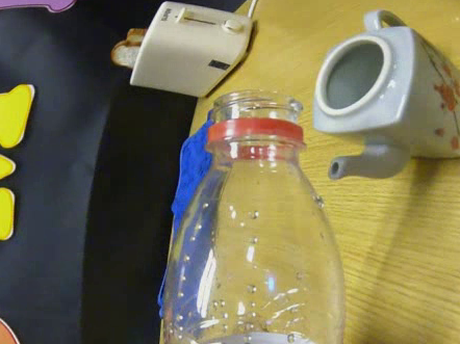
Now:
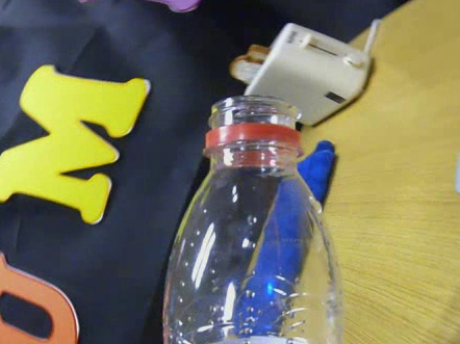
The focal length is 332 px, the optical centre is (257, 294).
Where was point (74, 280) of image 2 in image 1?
[2, 300]
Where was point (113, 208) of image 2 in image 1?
[22, 219]
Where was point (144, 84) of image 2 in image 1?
[28, 89]
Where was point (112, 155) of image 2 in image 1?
[9, 166]
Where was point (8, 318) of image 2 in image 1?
out of view
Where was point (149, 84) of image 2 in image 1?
[33, 88]
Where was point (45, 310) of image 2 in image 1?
out of view
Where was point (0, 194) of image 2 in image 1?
out of view
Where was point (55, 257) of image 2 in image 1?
out of view
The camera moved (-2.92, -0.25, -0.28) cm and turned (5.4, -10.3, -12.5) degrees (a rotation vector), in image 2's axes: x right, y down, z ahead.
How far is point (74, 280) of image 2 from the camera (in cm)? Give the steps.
Same point in image 1: (2, 300)
Lens distortion: too large to triangulate
Depth by eye ≈ 62.4 cm
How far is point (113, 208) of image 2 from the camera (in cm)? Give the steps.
Same point in image 1: (22, 219)
Lens distortion: too large to triangulate
Depth by eye ≈ 59.0 cm
